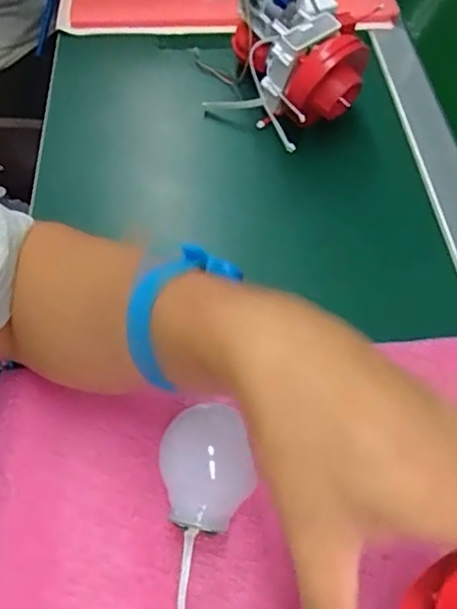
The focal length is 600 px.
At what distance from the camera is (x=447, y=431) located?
8.49 inches

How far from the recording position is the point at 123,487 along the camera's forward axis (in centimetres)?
37.0

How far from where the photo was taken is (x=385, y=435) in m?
0.205

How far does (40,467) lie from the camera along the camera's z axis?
0.372 metres

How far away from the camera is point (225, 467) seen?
331 mm

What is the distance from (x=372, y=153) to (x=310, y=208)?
0.074m

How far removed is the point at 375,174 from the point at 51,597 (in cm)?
42.1

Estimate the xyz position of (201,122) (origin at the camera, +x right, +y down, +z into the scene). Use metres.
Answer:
(-0.027, -0.181, 0.596)

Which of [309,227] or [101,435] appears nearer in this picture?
[101,435]

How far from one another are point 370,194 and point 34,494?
0.380m

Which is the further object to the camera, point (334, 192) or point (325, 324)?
point (334, 192)

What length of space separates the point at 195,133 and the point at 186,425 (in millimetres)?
357

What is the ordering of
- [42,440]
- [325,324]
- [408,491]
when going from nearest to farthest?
[408,491]
[325,324]
[42,440]

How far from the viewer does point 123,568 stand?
0.343 metres

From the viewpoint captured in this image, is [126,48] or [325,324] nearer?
[325,324]

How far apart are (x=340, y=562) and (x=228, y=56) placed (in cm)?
53.6

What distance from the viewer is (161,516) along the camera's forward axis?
0.360 metres

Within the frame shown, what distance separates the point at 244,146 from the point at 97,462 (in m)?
0.342

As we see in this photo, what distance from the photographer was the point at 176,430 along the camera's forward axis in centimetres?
34.6

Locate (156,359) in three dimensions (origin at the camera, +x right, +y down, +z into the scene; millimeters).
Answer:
(-32, 25, 271)

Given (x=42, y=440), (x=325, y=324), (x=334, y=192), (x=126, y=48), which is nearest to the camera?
(x=325, y=324)

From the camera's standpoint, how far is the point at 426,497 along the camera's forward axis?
0.197 m

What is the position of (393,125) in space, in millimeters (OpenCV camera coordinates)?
(154, -167, 566)
